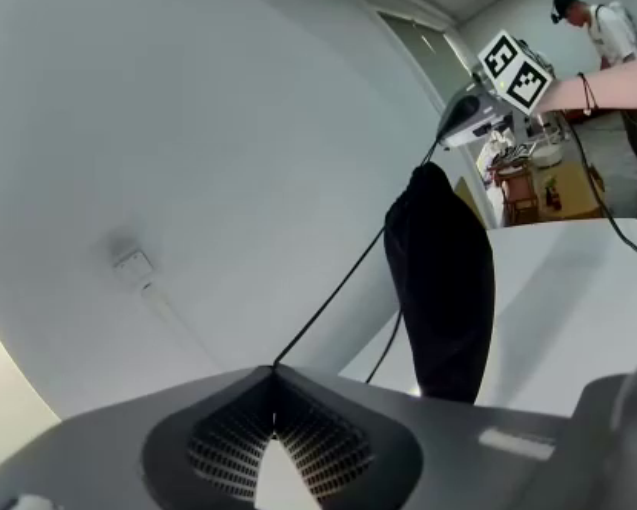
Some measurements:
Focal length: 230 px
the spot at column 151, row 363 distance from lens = 0.416 m
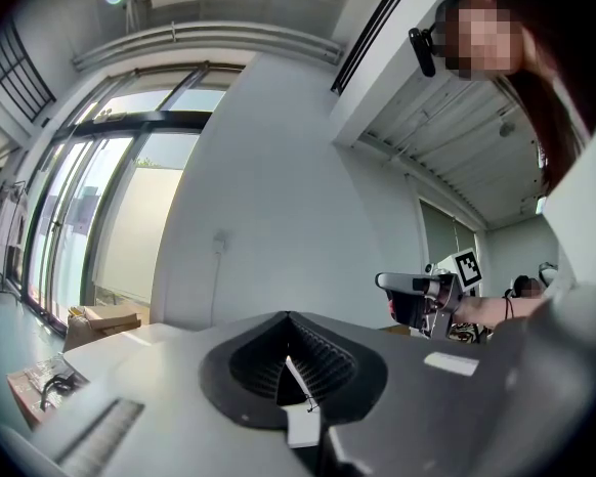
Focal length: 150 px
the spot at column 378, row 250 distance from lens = 1.237 m
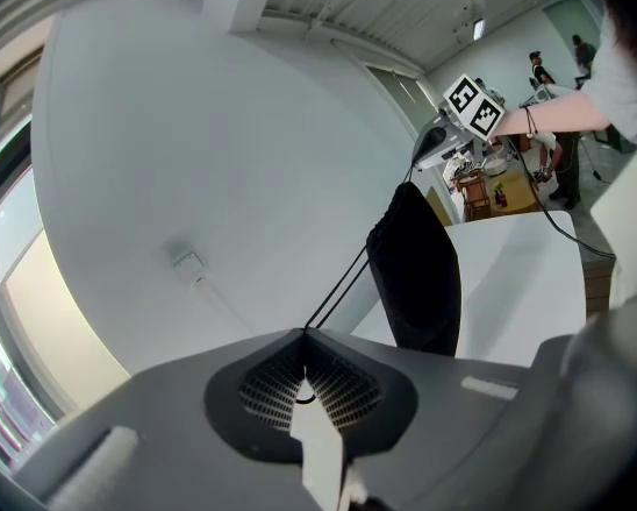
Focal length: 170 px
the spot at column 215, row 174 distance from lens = 0.496 m
